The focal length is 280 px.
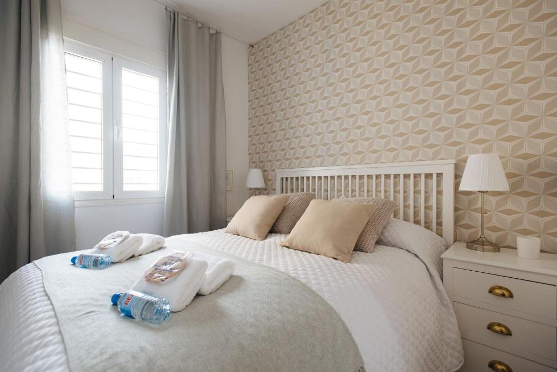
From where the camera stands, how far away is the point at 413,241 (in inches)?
63.9

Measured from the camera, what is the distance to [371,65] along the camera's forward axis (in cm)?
228

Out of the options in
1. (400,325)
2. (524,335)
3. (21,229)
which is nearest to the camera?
(400,325)

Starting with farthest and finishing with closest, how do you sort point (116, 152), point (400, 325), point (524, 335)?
point (116, 152), point (524, 335), point (400, 325)

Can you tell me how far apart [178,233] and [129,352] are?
84.6 inches

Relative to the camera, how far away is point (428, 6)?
77.7 inches

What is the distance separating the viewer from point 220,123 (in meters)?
3.02

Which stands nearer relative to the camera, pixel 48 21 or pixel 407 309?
pixel 407 309

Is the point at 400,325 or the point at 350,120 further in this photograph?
the point at 350,120

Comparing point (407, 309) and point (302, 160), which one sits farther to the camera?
point (302, 160)

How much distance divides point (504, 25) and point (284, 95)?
1823 mm

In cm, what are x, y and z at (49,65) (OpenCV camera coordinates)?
(-165, -87, 199)

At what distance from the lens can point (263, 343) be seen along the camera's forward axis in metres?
0.72

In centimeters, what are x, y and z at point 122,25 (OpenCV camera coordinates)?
(-137, -140, 241)

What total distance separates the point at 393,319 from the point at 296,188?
1879mm

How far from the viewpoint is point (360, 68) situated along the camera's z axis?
2.34 m

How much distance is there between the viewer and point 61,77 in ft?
6.65

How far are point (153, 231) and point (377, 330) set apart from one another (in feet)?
7.46

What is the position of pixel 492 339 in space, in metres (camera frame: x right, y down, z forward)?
(1.04, 0.75, 1.34)

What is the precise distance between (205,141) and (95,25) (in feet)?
4.22

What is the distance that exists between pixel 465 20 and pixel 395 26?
1.57 ft

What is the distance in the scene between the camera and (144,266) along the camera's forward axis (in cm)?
122

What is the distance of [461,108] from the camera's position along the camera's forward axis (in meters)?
1.84
